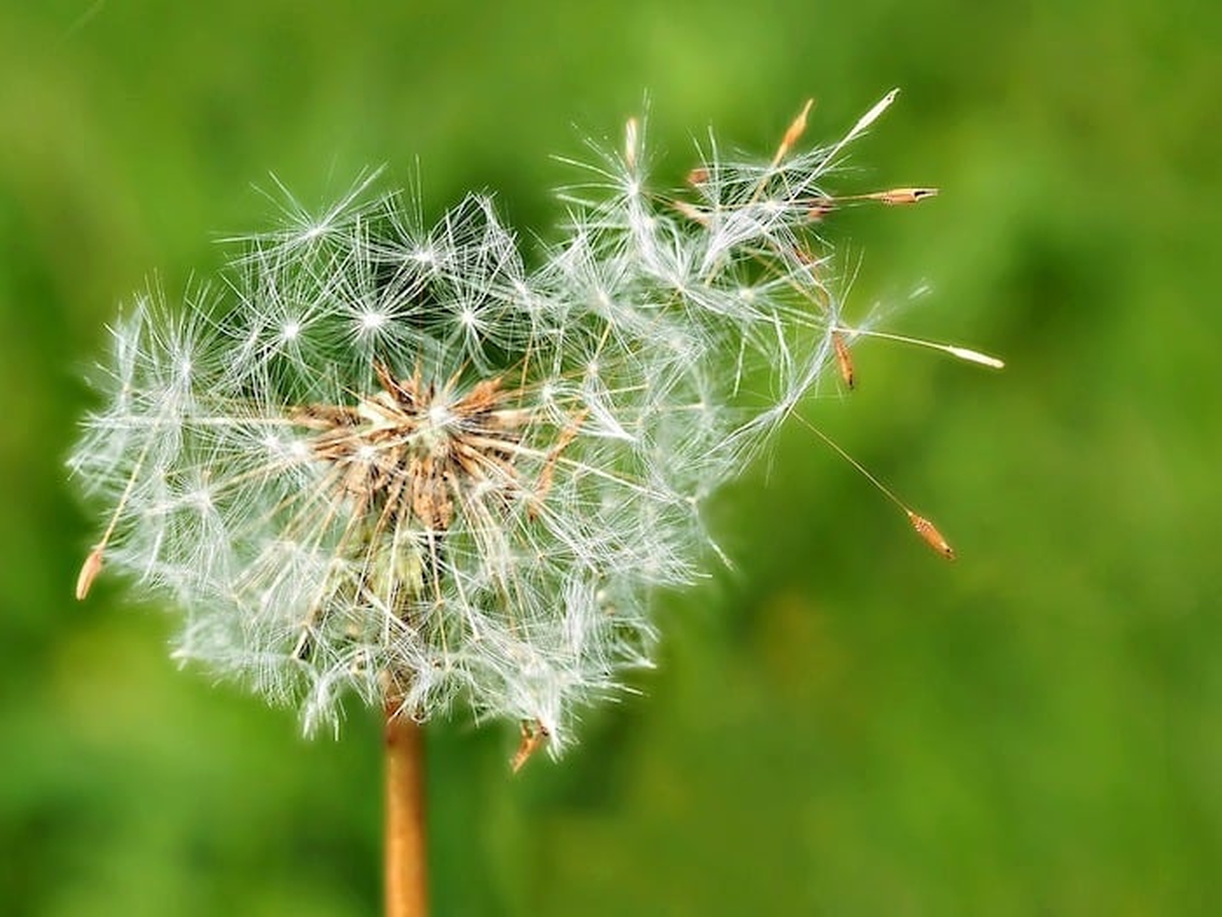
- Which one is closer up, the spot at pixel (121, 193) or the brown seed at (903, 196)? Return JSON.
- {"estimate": "brown seed at (903, 196)"}
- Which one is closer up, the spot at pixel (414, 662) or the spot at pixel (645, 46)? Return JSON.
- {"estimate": "spot at pixel (414, 662)"}
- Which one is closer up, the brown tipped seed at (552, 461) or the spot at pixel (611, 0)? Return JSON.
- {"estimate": "brown tipped seed at (552, 461)"}
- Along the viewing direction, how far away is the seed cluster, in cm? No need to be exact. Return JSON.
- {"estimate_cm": 12}
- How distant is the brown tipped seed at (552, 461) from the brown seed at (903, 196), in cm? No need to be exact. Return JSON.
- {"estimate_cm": 3}
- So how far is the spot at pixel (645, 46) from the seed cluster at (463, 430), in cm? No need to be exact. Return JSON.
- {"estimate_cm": 5}
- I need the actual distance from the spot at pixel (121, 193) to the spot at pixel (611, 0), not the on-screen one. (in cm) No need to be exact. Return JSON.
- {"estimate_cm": 4}
